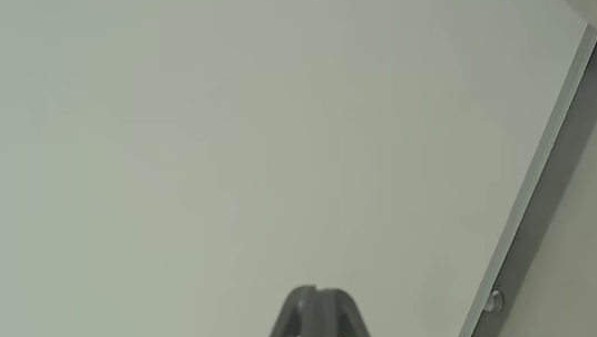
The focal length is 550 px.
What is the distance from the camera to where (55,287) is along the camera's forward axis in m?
0.657

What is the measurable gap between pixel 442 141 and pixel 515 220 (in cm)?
15.8

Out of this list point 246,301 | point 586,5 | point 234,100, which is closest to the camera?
point 586,5

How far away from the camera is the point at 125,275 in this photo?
66.7 centimetres

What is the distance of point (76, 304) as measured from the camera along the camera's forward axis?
2.193ft

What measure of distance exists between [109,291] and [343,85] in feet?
1.246

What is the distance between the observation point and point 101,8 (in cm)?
57.1

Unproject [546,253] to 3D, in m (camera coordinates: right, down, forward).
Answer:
(0.341, 0.117, 0.737)

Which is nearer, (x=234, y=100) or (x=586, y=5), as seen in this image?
(x=586, y=5)

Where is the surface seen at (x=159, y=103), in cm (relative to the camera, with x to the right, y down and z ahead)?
(-14.9, -6.8, 60.8)

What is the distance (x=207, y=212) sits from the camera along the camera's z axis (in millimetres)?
655

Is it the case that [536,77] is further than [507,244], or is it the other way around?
[507,244]

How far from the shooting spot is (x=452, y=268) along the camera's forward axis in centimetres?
72.5

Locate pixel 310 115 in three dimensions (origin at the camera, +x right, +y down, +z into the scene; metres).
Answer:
(0.014, -0.057, 0.632)

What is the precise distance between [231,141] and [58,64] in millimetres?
192

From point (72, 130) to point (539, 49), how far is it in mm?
524

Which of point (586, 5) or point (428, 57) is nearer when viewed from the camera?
point (586, 5)

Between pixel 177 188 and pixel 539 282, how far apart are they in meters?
0.503

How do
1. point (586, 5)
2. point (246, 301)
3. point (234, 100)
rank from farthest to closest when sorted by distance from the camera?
1. point (246, 301)
2. point (234, 100)
3. point (586, 5)

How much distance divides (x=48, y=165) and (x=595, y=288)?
64.9cm

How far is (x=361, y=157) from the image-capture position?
657mm

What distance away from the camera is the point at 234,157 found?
0.638 m

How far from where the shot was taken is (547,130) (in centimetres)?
67.3
